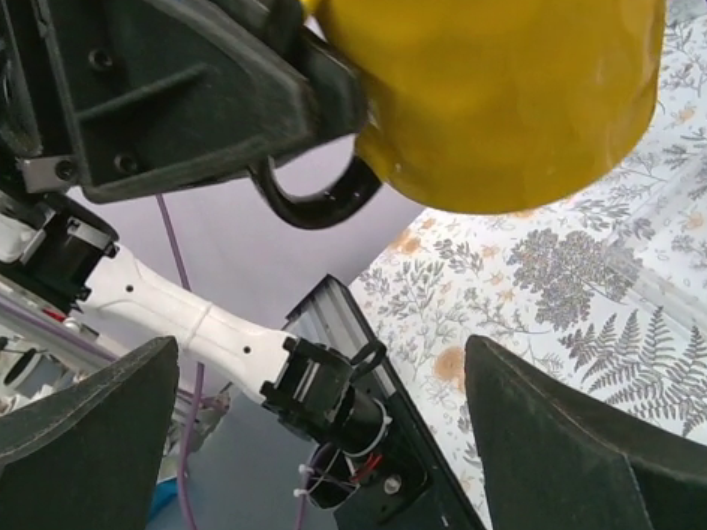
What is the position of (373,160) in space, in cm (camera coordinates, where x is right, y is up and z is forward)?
(0.5, 2.7, 15.3)

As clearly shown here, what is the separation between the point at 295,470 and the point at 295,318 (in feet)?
0.877

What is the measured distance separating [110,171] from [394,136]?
82 millimetres

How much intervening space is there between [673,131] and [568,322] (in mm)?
227

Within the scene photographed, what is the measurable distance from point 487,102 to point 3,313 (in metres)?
0.792

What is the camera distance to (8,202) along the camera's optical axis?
0.935 ft

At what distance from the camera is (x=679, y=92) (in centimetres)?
61.9

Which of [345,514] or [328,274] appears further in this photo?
[328,274]

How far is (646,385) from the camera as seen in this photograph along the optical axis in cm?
45.7

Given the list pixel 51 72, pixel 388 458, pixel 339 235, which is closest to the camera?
pixel 51 72

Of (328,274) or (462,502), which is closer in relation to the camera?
(462,502)

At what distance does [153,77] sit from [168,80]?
0.011m

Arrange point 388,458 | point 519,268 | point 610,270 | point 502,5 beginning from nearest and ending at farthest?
1. point 502,5
2. point 610,270
3. point 388,458
4. point 519,268

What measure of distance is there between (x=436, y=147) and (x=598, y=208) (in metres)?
0.513

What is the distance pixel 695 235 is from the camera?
50.5 cm

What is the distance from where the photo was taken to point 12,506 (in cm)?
6.9

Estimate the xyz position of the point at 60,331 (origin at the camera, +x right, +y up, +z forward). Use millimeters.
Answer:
(-405, -92, 791)

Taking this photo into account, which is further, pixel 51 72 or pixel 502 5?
pixel 51 72

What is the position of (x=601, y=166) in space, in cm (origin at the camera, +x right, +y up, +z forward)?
(6.2, 2.5, 15.0)

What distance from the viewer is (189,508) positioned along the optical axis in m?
0.786

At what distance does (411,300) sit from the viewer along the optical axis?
0.723 meters

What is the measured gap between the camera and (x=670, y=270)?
1.647 ft

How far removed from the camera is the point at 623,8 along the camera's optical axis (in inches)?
4.68
